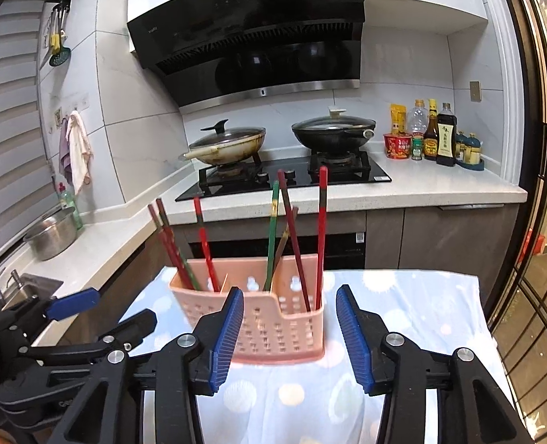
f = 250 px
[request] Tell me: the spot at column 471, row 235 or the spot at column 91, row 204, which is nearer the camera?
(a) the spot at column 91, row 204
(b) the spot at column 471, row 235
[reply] b
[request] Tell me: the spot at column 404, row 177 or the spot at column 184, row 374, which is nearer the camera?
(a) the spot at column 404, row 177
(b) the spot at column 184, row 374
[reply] b
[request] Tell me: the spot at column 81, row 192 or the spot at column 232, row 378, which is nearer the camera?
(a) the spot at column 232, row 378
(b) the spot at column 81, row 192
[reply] a
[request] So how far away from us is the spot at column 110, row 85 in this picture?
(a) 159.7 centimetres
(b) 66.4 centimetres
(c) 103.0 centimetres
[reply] b
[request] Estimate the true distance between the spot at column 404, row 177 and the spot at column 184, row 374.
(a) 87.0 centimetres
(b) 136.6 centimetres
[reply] a
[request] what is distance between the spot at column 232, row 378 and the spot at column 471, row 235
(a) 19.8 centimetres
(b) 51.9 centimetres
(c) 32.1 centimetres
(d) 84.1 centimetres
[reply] d
